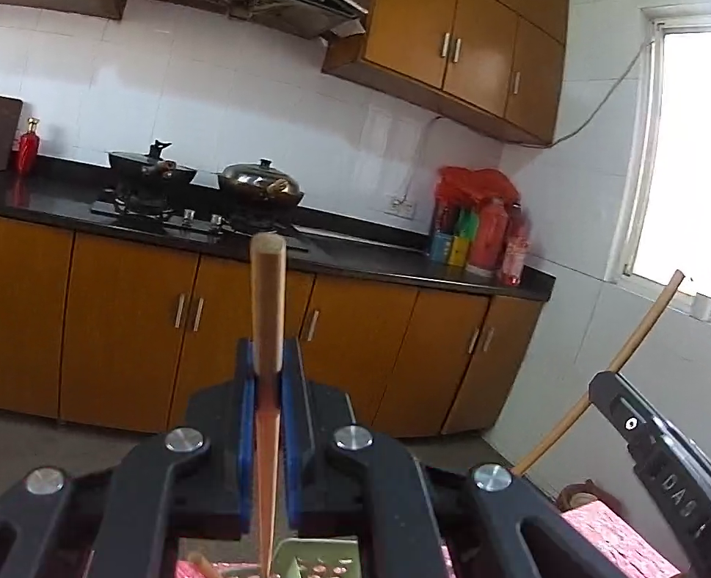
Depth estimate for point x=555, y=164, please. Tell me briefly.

It's 203 centimetres away.

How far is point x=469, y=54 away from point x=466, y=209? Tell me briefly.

Best guess: 74 centimetres.

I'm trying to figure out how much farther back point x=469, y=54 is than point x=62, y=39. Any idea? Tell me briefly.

39 centimetres behind.

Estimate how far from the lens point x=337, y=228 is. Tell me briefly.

205 centimetres or so.

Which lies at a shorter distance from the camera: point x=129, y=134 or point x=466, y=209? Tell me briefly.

Point x=129, y=134 is closest.

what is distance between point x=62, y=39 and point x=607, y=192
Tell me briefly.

I'd say 238 centimetres.

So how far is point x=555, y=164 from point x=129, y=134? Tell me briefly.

Estimated: 196 centimetres.

